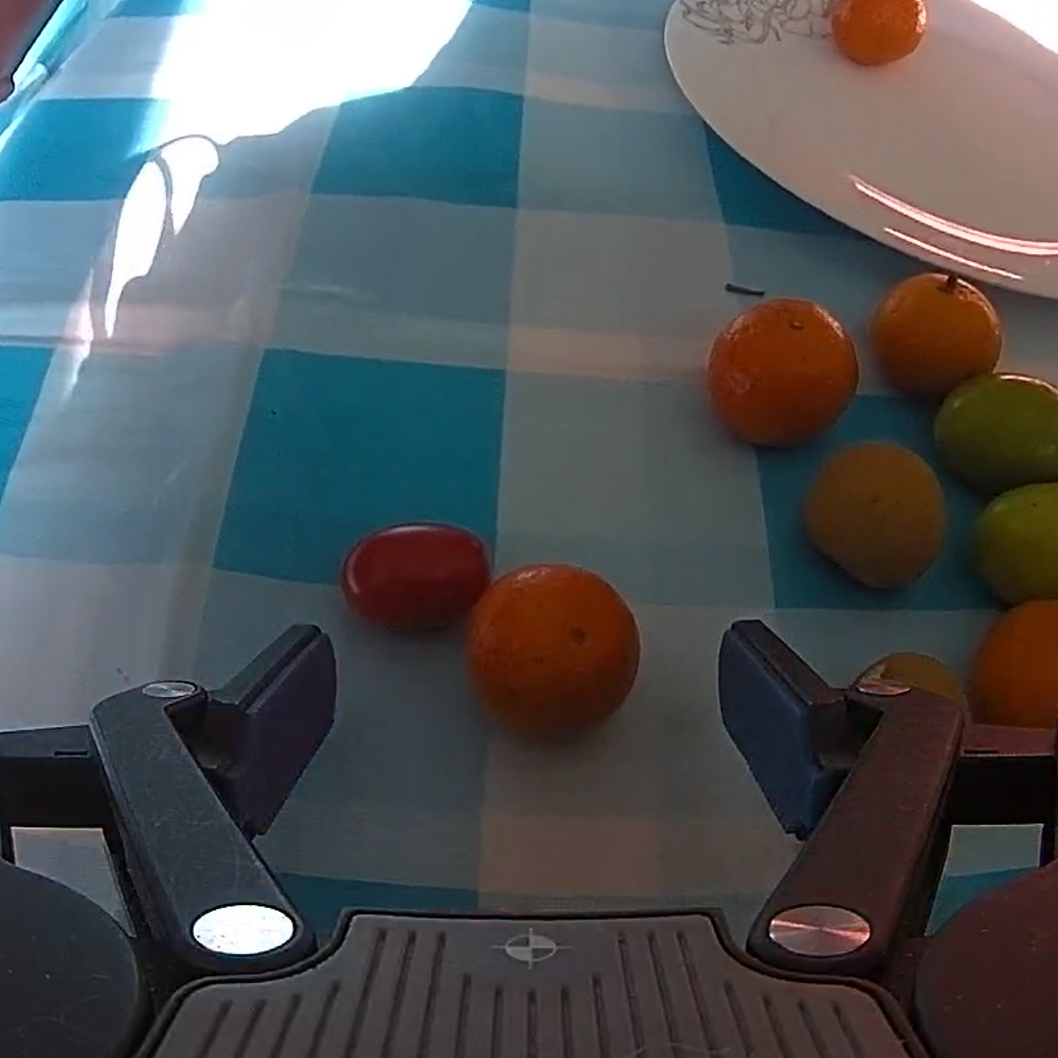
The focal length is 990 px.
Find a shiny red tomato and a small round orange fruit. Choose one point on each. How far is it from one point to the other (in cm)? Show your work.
Shiny red tomato: at (403, 576), depth ≈ 17.5 cm
Small round orange fruit: at (1048, 652), depth ≈ 15.9 cm
Offset across the image ≈ 11.9 cm
Depth offset = 17.5 - 15.9 = 1.6 cm
Straight-line distance = √(offset across the image² + depth offset²) = √(11.9² + 1.6²) = 12.0 cm
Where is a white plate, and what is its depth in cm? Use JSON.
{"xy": [990, 160], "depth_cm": 28.8}
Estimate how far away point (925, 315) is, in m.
0.213
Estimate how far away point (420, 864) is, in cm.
15.4
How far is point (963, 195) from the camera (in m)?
0.272
